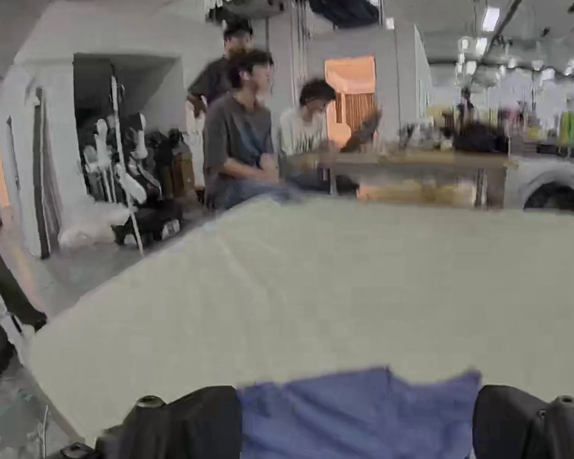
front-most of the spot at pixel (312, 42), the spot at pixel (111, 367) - The spot at pixel (111, 367).
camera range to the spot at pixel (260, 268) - 0.63 m.
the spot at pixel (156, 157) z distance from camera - 4.44 m.
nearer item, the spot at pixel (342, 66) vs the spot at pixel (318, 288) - The spot at pixel (318, 288).
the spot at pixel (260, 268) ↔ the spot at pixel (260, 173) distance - 0.99 m.
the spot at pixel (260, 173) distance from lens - 1.54 m.
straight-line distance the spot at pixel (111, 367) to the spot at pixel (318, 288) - 0.38 m.
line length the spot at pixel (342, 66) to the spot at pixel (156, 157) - 4.16 m.
